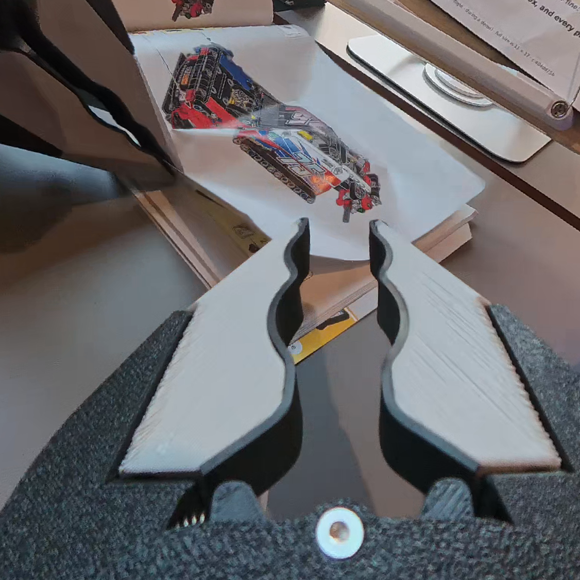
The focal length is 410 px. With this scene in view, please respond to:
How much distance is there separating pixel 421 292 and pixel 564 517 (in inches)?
2.10

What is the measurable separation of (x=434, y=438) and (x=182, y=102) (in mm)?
260

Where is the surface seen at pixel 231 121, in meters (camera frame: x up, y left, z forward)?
(0.113, 0.035, 0.275)

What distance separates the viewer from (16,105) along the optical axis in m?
0.172

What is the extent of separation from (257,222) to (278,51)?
0.168 meters

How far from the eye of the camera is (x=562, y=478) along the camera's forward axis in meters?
0.059

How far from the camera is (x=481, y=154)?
355 millimetres

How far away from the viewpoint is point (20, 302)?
0.622 ft

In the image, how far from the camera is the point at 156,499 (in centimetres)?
6.4

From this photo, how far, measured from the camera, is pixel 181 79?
0.269m

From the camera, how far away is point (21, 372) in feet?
0.570

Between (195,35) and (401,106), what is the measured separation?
0.620 feet

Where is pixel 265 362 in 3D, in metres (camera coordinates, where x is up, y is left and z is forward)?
(-0.014, 0.004, 0.083)

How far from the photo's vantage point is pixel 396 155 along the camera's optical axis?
12.24 inches

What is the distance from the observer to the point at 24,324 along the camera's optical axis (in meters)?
0.185

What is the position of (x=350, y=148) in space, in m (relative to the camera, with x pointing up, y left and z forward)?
(0.106, -0.047, 0.299)
